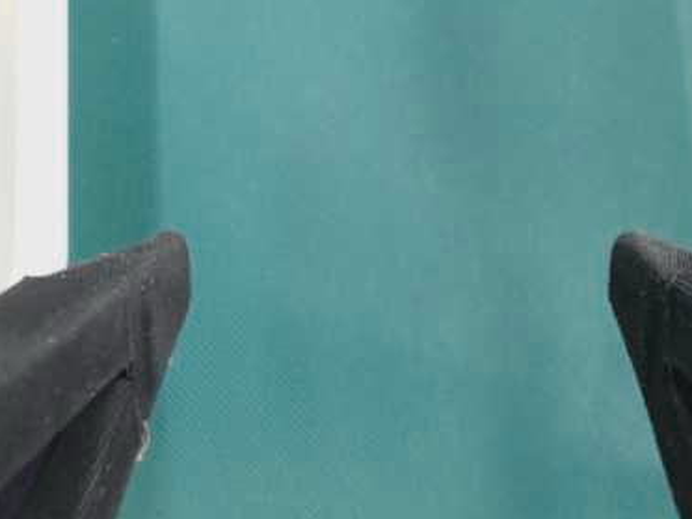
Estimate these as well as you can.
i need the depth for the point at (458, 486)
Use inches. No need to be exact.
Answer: 11
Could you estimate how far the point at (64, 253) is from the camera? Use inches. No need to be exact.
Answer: 10
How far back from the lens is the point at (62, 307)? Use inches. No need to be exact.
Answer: 5
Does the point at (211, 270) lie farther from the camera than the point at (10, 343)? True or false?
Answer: true
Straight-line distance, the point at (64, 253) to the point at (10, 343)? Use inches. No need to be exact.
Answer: 5
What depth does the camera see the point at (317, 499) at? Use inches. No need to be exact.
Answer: 11
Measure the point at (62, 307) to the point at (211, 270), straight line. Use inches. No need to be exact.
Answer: 6
